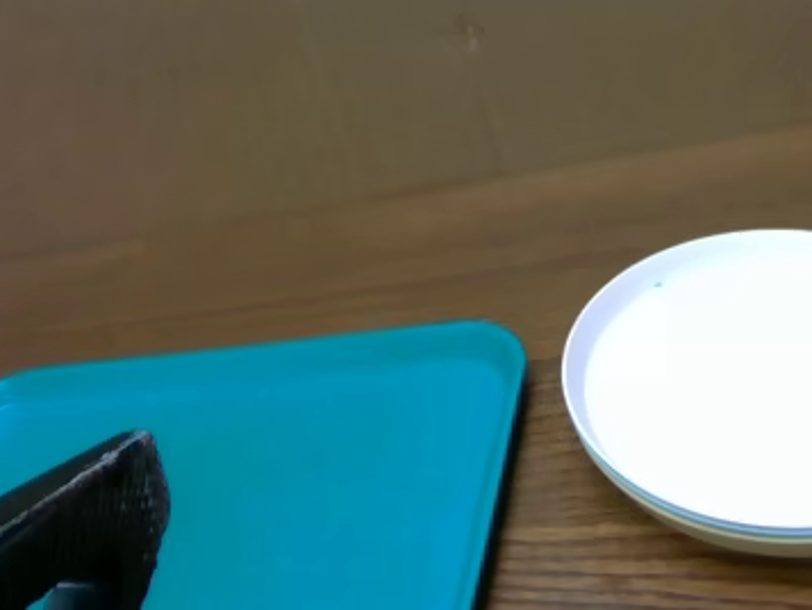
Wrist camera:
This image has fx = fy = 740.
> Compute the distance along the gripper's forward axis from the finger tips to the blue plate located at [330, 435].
9.3in
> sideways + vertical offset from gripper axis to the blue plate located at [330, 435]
4.0in left, 8.2in down
